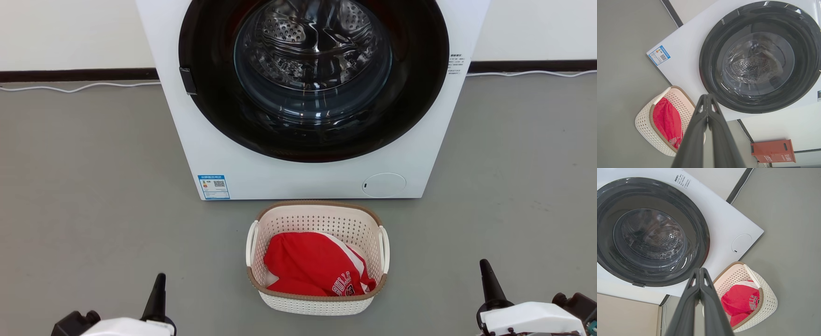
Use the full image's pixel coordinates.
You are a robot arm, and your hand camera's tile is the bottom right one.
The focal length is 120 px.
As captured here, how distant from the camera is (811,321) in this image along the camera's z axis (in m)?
0.364

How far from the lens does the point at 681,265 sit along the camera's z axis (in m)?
0.581

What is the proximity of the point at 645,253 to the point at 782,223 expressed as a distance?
71.3 cm

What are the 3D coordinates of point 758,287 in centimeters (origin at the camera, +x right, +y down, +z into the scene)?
(17.2, 12.3, 40.7)

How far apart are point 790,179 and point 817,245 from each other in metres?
0.482

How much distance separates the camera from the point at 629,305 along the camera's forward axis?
140.2 cm

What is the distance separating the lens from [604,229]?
40.3 cm

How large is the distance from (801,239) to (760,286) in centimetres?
29.8

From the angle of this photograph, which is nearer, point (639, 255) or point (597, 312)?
point (639, 255)

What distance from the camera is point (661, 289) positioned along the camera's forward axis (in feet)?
2.090

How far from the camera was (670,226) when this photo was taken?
1.629 feet

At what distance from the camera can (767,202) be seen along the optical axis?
804 mm

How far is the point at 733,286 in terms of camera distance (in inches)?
23.15

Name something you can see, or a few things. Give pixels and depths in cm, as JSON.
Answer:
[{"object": "basket", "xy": [768, 300], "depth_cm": 39.3}]

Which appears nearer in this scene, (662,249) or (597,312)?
(662,249)

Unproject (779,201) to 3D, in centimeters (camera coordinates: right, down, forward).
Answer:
(40.7, -29.0, 72.0)

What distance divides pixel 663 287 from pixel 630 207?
16.96 inches

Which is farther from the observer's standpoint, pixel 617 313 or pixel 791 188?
pixel 617 313
